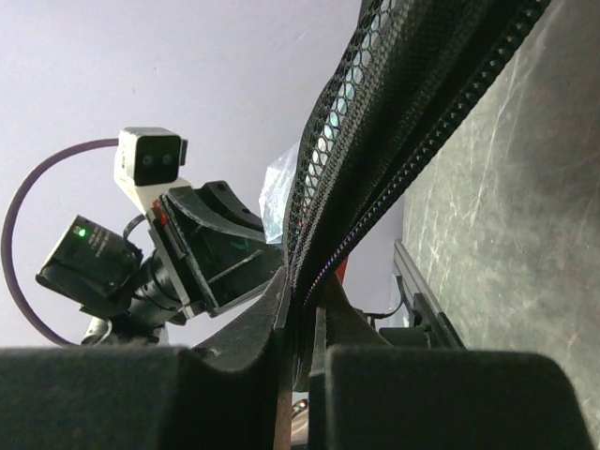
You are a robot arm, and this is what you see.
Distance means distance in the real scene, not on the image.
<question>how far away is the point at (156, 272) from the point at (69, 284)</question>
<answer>Estimated: 6.9 cm.</answer>
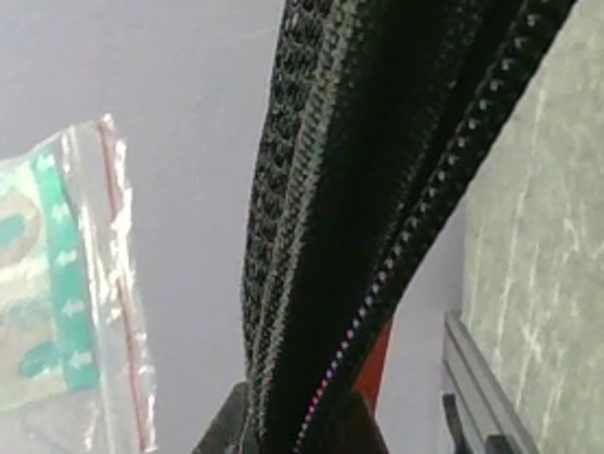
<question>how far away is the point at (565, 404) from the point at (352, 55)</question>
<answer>Estimated: 37.4 cm.</answer>
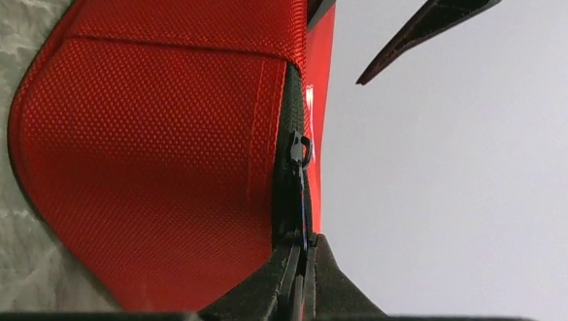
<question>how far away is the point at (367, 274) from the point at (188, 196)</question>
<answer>Estimated: 77.8 cm.</answer>
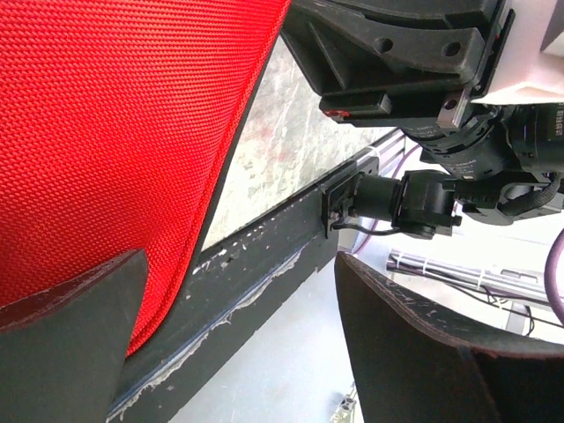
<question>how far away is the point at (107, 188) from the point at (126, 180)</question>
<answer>Estimated: 0.7 cm.</answer>
